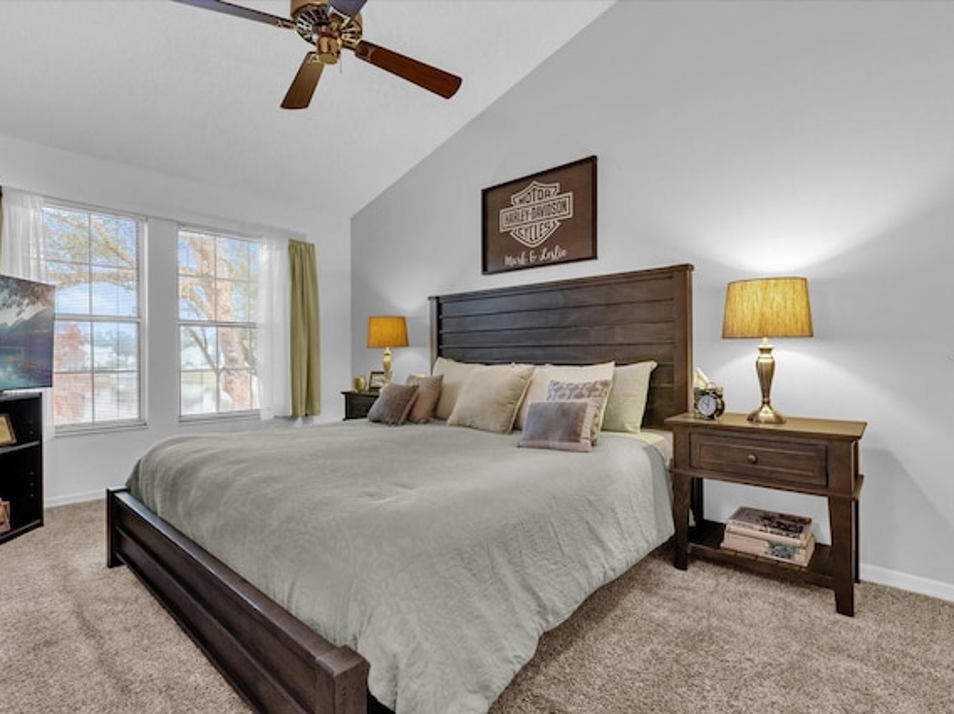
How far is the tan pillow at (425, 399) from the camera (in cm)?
334.2
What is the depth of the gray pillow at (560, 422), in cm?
237.9
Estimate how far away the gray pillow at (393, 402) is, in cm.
324.6
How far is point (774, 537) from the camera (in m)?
2.357
